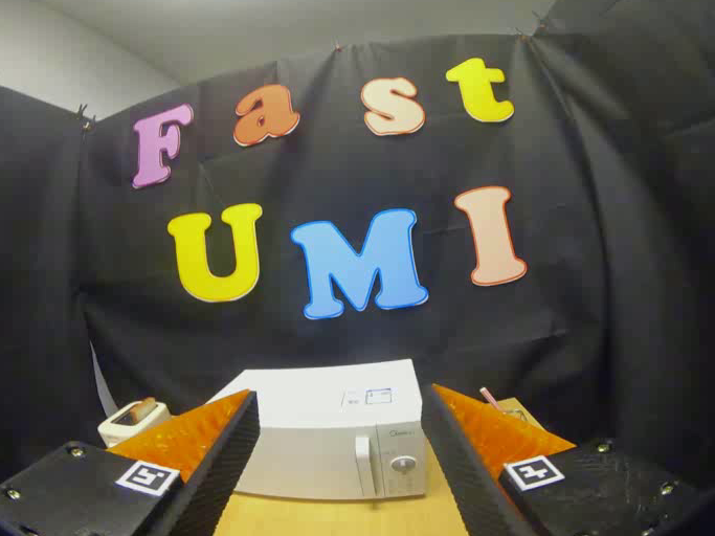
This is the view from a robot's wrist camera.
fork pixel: Not in view
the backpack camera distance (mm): Not in the image
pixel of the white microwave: x=332, y=439
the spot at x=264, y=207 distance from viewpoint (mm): 929
